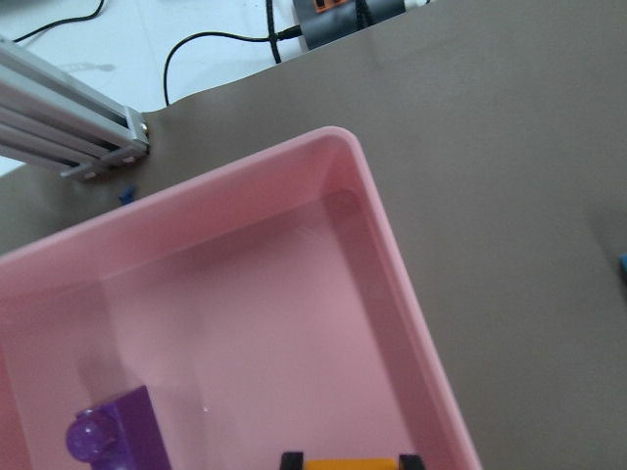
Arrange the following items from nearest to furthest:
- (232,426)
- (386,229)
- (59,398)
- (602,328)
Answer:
(386,229)
(602,328)
(232,426)
(59,398)

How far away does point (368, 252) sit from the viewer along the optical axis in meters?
0.309

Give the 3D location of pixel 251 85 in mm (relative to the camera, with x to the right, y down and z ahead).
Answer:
(-47, -109, 335)

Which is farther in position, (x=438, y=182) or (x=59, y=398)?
(x=59, y=398)

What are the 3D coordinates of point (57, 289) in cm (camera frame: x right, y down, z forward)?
(-19.1, 4.2, 33.6)

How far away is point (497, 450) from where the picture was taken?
28.7 cm

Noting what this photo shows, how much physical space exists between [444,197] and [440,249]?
0.115 feet

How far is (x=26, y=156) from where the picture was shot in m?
0.292

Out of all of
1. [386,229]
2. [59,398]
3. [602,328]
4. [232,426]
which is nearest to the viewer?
[386,229]

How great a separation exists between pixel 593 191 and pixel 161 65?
410 mm

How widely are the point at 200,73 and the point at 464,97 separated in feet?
0.901

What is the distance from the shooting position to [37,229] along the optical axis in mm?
358

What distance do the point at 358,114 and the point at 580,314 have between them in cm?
19.6

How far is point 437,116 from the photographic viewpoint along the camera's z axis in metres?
0.310

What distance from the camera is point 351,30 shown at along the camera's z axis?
0.404m

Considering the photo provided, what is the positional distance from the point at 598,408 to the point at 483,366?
0.234 ft

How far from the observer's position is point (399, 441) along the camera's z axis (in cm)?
29.7

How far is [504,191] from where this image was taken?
0.979ft

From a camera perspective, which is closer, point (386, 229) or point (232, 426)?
point (386, 229)

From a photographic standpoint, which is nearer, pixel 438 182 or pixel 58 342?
pixel 438 182

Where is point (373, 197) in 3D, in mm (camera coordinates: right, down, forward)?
(27, -17, 211)

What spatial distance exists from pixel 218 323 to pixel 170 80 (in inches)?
10.79

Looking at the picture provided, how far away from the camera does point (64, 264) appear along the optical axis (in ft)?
0.930
